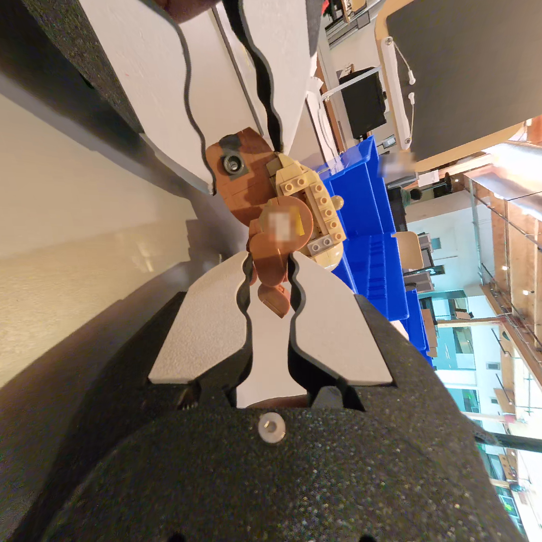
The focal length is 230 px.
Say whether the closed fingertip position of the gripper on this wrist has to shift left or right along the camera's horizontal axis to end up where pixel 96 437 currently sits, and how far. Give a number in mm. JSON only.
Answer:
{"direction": "left", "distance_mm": 39}

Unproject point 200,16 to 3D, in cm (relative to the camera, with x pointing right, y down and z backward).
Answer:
(-6.3, -22.9, -20.5)

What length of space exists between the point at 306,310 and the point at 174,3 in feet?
0.502

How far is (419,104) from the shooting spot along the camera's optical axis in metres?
0.489

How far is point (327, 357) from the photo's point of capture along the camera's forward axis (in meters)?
0.069

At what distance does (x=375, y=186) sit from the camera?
0.477m

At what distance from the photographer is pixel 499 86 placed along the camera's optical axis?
45.9cm

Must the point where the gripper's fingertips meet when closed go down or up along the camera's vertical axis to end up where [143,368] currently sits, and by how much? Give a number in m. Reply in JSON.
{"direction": "down", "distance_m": 0.037}

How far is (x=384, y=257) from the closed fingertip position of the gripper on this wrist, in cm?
36.3

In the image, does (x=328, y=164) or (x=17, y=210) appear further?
(x=328, y=164)

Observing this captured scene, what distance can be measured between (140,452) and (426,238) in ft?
10.357

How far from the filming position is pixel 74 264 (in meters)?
0.096

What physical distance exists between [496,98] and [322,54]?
62.24 inches

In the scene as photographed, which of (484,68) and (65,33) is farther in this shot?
(484,68)

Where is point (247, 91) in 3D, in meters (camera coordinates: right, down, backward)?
(-0.026, -0.195, -0.246)

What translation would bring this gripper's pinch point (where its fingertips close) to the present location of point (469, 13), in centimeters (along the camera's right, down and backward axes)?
(37.5, -47.8, -28.6)

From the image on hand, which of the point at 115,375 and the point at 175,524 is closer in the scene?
the point at 175,524

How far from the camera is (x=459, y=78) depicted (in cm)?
46.4

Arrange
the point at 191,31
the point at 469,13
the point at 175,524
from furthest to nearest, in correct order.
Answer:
1. the point at 469,13
2. the point at 191,31
3. the point at 175,524

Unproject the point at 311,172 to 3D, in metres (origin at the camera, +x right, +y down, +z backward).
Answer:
(0.025, -0.061, -0.141)

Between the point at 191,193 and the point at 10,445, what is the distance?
141 mm

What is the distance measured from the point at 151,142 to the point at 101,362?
0.101 meters

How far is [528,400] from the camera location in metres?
4.745

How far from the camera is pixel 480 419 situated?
16.325ft

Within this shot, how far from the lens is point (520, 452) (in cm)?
438.9

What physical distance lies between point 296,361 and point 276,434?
2.3 cm

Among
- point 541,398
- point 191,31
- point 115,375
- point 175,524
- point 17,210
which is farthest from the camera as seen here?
point 541,398
